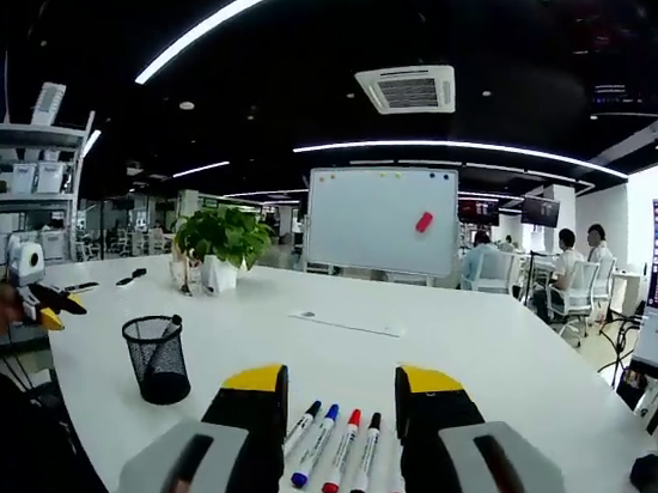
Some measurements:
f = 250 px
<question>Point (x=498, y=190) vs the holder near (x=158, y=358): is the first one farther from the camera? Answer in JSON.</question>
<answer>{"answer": true}</answer>
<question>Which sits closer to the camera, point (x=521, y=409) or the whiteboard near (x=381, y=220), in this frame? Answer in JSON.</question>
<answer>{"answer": "point (x=521, y=409)"}</answer>
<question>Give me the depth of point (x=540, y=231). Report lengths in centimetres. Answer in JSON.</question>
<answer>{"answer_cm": 265.5}</answer>
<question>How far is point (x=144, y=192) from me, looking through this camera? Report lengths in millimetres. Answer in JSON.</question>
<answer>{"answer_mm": 5066}</answer>
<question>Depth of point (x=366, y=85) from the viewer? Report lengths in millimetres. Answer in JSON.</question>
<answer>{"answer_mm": 2159}</answer>
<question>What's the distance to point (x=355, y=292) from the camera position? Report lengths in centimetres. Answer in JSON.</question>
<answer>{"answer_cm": 94.4}</answer>
